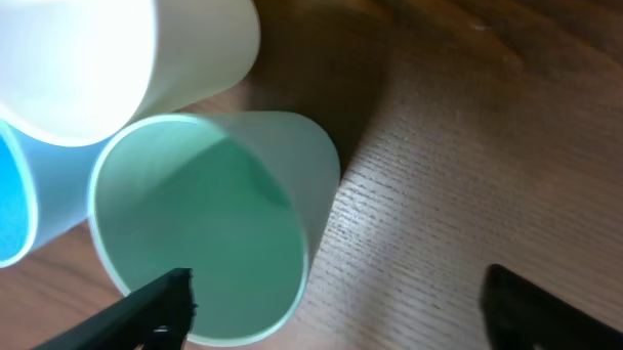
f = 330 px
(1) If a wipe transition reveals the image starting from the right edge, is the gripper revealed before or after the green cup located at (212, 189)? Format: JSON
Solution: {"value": "before"}
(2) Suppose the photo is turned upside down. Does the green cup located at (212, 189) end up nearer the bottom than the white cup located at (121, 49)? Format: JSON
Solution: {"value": "no"}
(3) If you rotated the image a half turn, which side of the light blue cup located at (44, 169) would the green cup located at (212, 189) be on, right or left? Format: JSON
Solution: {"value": "left"}
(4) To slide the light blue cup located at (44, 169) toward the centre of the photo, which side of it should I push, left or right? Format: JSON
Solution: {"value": "left"}
